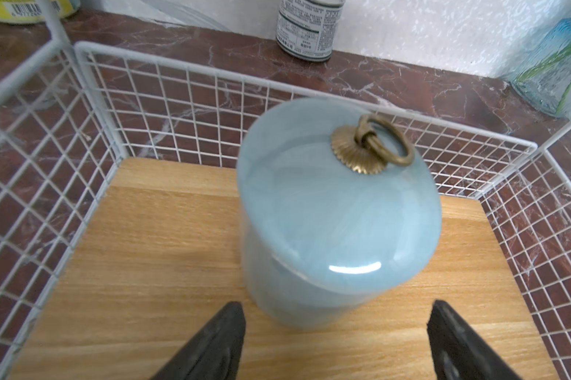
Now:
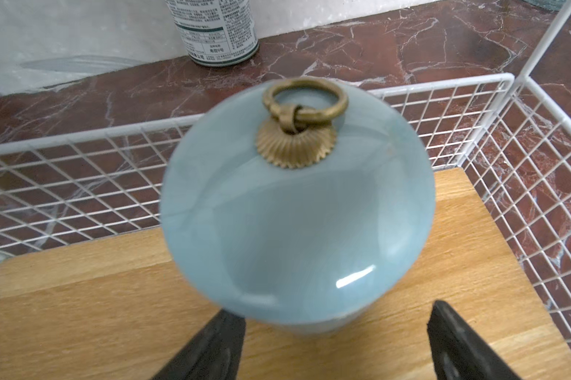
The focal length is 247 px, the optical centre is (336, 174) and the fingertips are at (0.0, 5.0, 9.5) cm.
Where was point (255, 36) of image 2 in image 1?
[331, 46]
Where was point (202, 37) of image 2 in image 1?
[300, 32]
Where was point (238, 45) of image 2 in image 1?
[322, 49]
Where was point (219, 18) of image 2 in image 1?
[320, 25]
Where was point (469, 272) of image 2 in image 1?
[482, 273]
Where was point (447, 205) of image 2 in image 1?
[468, 224]
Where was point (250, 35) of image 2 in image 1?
[331, 44]
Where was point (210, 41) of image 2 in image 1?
[304, 38]
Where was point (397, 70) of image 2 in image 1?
[431, 111]
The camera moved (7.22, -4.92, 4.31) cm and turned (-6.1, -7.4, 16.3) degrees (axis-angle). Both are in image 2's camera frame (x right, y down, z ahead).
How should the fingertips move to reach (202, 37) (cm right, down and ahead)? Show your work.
In image 1: (300, 32)
Lens distortion: small
Without the rotation = (300, 32) rotated by (6.1, 7.4, -16.3) degrees = (287, 11)
Disparity in x = 287 - 202 = 85 px
Pixels from centre = 287 - 336 = -49 px
Depth = (focal length · move right - pixels from centre · move ahead) / disparity = (247 · 7.22 - (-49) · 4.31) / 85 = (1783.34 - (-211.19)) / 85 = 1994.53 / 85 = 23.5 cm
Right of the camera ≈ -12.8 cm
Down from the camera ≈ -12.3 cm
Offset = (right, down, depth) - fingertips = (-12.8, -12.3, 23.5) - (0.0, 5.0, 9.5) = (-12.8, -17.3, 14.0) cm
Between the fingers? no
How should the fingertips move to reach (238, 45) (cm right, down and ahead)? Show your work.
In image 1: (322, 49)
Lens distortion: small
Without the rotation = (322, 49) rotated by (6.1, 7.4, -16.3) degrees = (313, 21)
Disparity in x = 313 - 238 = 75 px
Pixels from centre = 313 - 336 = -23 px
Depth = (focal length · move right - pixels from centre · move ahead) / disparity = (247 · 7.22 - (-23) · 4.31) / 75 = (1783.34 - (-99.13)) / 75 = 1882.47 / 75 = 25.1 cm
Right of the camera ≈ -10.0 cm
Down from the camera ≈ -12.3 cm
Offset = (right, down, depth) - fingertips = (-10.0, -12.3, 25.1) - (0.0, 5.0, 9.5) = (-10.0, -17.3, 15.6) cm
Between the fingers? no
